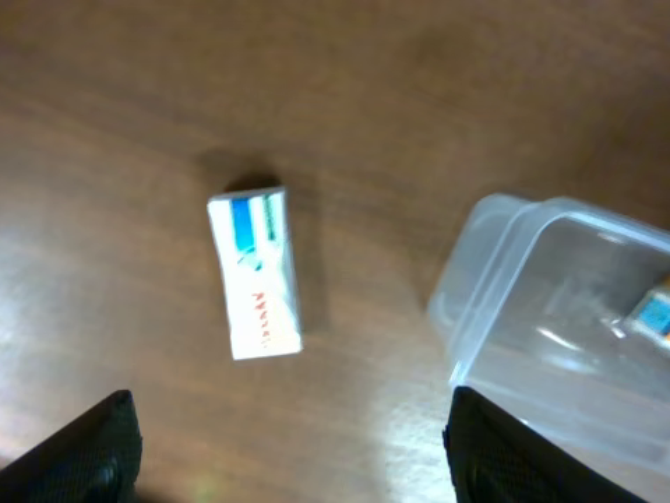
Query: Tell me the distance from the camera to the spot at pixel column 472, row 315. I need it in mm. A rough figure will do. Don't use digits.
Result: two hundred fifty-nine millimetres
Query: From this vantage point, how far off is the spot at pixel column 355, row 358 in mm? A rough figure will do. Don't use digits.
Result: three hundred sixty-nine millimetres
Query: Please report the distance between the lens and the spot at pixel column 561, row 295. I need it in mm. A rough figure will do. Don't use digits.
Result: three hundred sixty-eight millimetres
Query: Can you tell how far the spot at pixel column 539, row 140 is from the camera in mm? A rough figure will do. Don't use digits.
Result: three hundred thirty-three millimetres
